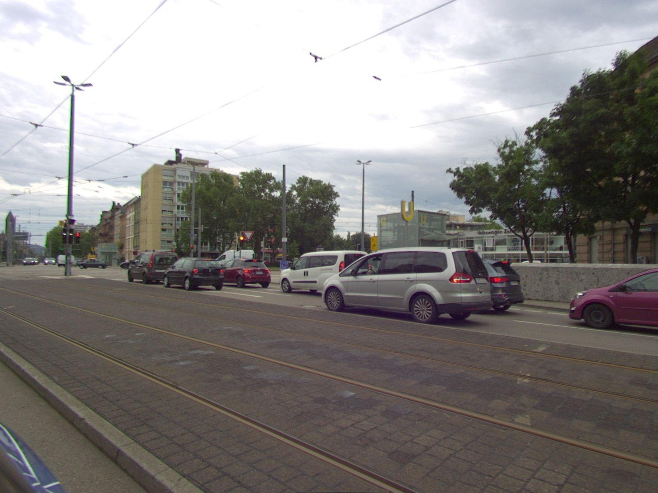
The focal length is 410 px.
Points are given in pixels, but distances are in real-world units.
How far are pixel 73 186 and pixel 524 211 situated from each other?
3608 cm

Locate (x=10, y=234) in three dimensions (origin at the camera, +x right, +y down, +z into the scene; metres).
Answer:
(-59.14, -2.13, 78.47)

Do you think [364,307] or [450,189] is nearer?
[364,307]

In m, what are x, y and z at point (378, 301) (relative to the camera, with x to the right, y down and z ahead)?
(1.22, 1.30, 9.96)

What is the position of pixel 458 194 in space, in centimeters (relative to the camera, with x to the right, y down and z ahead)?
(1110, -438, 3472)

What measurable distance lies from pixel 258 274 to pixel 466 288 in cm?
1436

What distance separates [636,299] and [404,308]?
4.93 meters

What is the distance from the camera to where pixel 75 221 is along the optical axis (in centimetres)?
3078

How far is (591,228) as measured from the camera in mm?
28040

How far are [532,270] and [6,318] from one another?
51.4 feet

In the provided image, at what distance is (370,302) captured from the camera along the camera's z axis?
10.2 m

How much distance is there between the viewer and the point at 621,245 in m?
31.4

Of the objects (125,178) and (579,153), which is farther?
(579,153)

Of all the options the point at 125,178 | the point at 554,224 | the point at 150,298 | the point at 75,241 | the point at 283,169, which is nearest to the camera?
the point at 150,298

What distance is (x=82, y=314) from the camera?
33.6 ft

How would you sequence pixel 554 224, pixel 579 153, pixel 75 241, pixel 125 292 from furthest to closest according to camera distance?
pixel 75 241
pixel 554 224
pixel 579 153
pixel 125 292

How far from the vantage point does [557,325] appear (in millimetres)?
9359

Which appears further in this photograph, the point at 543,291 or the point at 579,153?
the point at 579,153

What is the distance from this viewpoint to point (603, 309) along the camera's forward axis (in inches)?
356

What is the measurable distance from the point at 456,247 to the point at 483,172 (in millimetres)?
27775

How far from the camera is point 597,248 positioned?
3421 centimetres

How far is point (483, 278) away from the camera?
28.2ft

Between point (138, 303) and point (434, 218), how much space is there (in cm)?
1780
